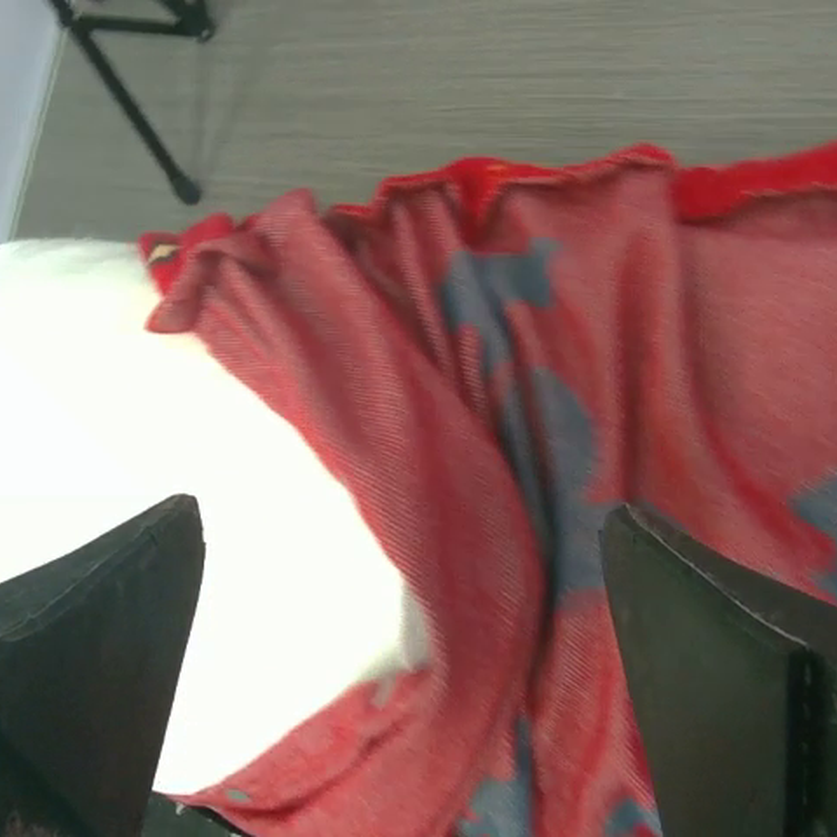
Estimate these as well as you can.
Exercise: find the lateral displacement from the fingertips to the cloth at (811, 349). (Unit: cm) 13.0 to the right
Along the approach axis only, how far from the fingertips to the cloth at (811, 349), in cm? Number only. 9.0
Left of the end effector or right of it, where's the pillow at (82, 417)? left
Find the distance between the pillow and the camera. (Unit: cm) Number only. 36.1
